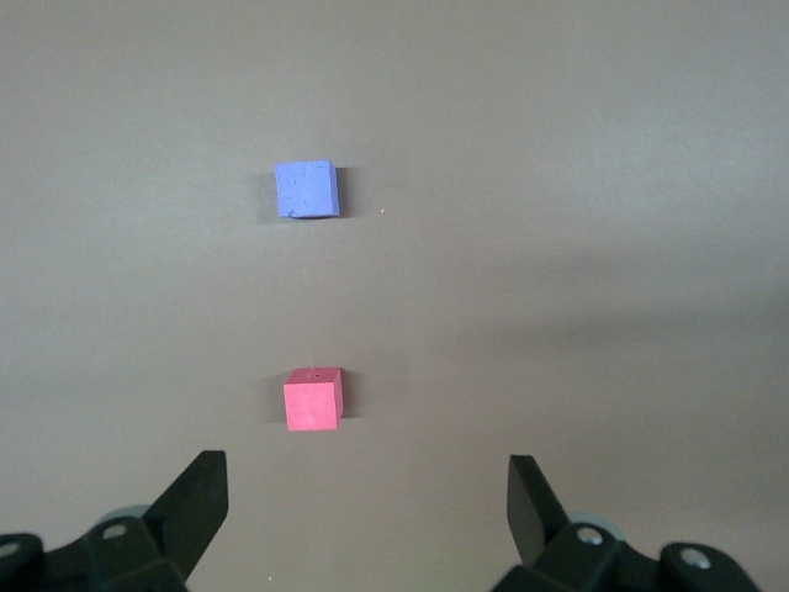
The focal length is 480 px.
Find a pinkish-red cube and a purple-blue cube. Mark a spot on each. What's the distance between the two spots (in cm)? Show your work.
Pinkish-red cube: at (313, 389), depth ≈ 56.4 cm
Purple-blue cube: at (305, 184), depth ≈ 52.9 cm
Difference across the image ≈ 23.3 cm
Depth difference = 56.4 - 52.9 = 3.5 cm
Distance = √(difference across the image² + depth difference²) = √(23.3² + 3.5²) = 23.6 cm
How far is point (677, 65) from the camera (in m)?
0.561
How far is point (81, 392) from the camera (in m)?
0.625
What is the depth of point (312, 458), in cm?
63.9
